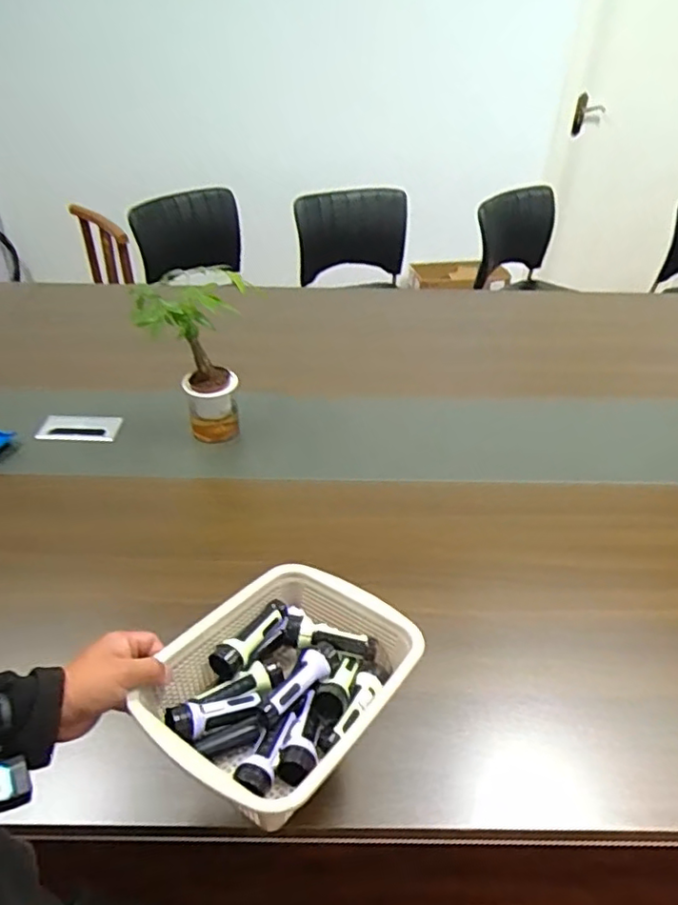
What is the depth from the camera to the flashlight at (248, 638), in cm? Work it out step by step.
Edge pixels: (211, 670), (287, 608)
Real size across the line of sight ~ 10.4 cm
Size in pixels = sqrt((287 - 211)**2 + (670 - 608)**2) = 98 px
Focal length ~ 600 px
Depth = focal length * real size / size in pixels = 600 * 10.4 / 98 = 63.7 cm
